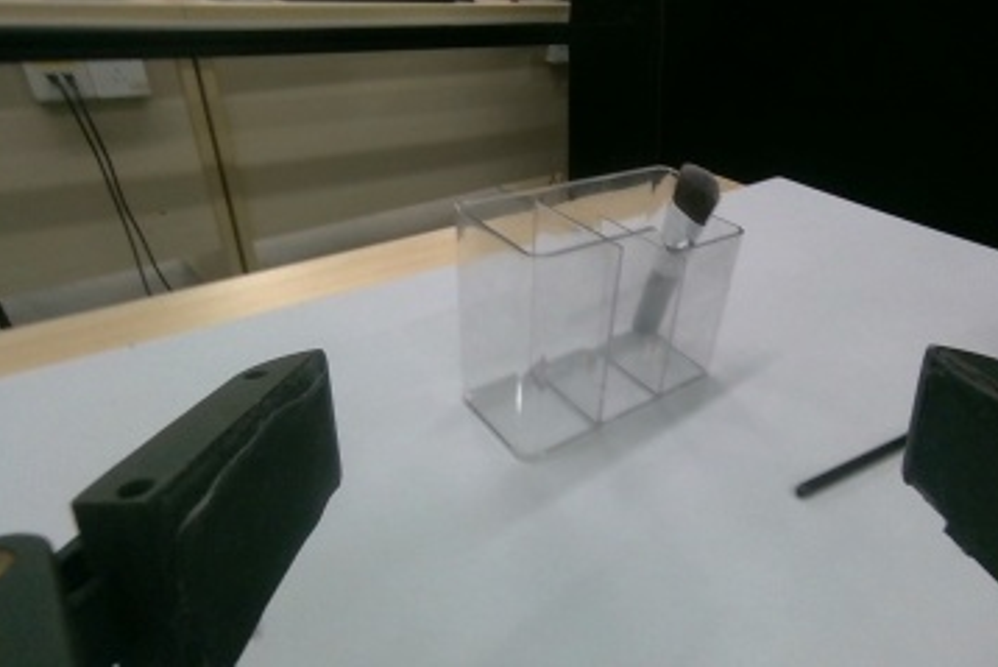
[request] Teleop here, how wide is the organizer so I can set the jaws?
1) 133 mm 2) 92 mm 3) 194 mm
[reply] 1
